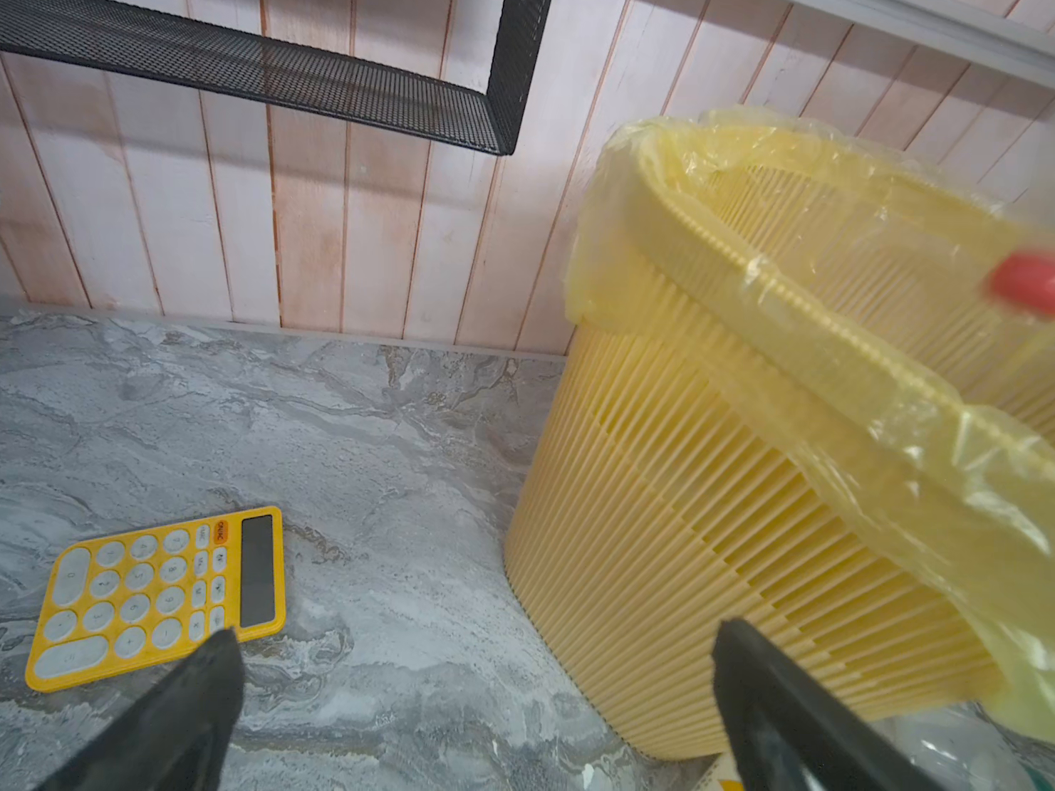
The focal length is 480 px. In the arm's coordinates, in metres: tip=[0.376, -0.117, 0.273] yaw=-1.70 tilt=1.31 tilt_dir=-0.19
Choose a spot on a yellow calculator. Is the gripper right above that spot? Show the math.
Yellow calculator: at (155, 596)
Going straight down, the gripper lands: below the picture
Gap right in the picture ≈ -0.160 m
Gap up in the picture ≈ 0.100 m
Picture right, in the arm's axes = (cos(yaw), sin(yaw)) = (cos(-1.70), sin(-1.70)) = (-0.129, -0.992)
Picture up, in the arm's axes = (-sin(yaw), cos(yaw)) = (0.992, -0.129)
Move = gap right × picture right + gap up × picture up = -0.160 × (-0.129, -0.992) + 0.100 × (0.992, -0.129) = (0.120, 0.146) m
Target = tip + move = (0.376, -0.117) + (0.120, 0.146) = (0.496, 0.029) m
Length of the move = √(0.120² + 0.146²) = 0.189 m
Lined up (within 0.02 m)? 0.189 ≥ 0.02, so no
